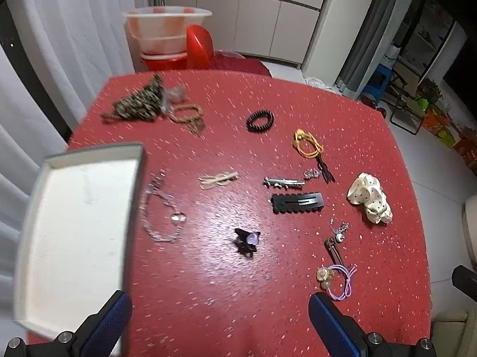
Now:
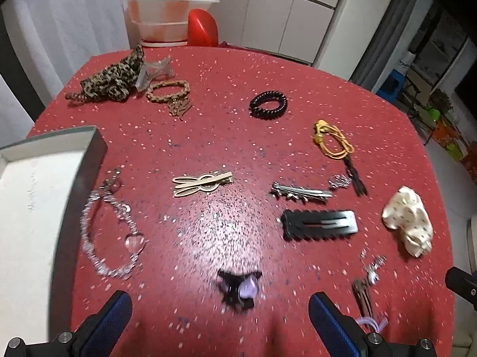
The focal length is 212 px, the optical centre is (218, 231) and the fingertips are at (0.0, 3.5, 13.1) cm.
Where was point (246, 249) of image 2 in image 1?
[250, 219]
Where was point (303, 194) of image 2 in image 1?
[284, 183]
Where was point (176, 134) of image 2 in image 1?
[196, 147]
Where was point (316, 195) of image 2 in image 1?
[294, 183]
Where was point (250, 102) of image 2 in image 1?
[246, 120]
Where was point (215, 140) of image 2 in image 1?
[224, 150]
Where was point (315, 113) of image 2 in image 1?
[295, 124]
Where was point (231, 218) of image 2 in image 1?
[239, 201]
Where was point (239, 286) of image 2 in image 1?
[247, 237]
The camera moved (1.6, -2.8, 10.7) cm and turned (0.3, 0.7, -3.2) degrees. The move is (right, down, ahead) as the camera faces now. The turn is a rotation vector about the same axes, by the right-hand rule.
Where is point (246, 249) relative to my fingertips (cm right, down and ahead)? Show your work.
In image 1: (250, 219)
Lens distortion: small
Without the rotation = (250, 219) rotated by (-0.3, -0.7, 3.2) degrees = (248, 222)
Parallax in y = 222 - 249 = -27 px
Pixels from centre = 222 - 231 = -9 px
Depth = (focal length · move down - pixels from centre · move ahead) / parallax = (212 · (-2.8) - (-9) · 10.7) / (-27) = (-593.6 - (-96.3)) / (-27) = -497.3 / (-27) = 18.4 cm
Right of the camera = (x - centre x) · depth / focal length = (246 - 218) · 18.4 / 212 = 2.4 cm
Down from the camera = (y - centre y) · depth / focal length = (249 - 231) · 18.4 / 212 = 1.6 cm
From the fingertips = (right, down, depth) - fingertips = (2.4, 1.6, 18.4) - (0.0, 3.5, 13.1) = (2.4, -1.9, 5.3) cm
Between the fingers? no
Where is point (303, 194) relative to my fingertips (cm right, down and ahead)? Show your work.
In image 1: (284, 183)
Lens distortion: small
Without the rotation = (284, 183) rotated by (-0.3, -0.7, 3.2) degrees = (284, 188)
Parallax in x = 284 - 303 = -19 px
Pixels from centre = 284 - 218 = 66 px
Depth = (focal length · move right - pixels from centre · move ahead) / parallax = (212 · 1.6 - 66 · 10.7) / (-19) = (339.2 - 706.2) / (-19) = -367 / (-19) = 19.3 cm
Right of the camera ≈ 8.2 cm
Down from the camera ≈ -3.7 cm
From the fingertips = (right, down, depth) - fingertips = (8.2, -3.7, 19.3) - (0.0, 3.5, 13.1) = (8.2, -7.2, 6.2) cm
Between the fingers? no
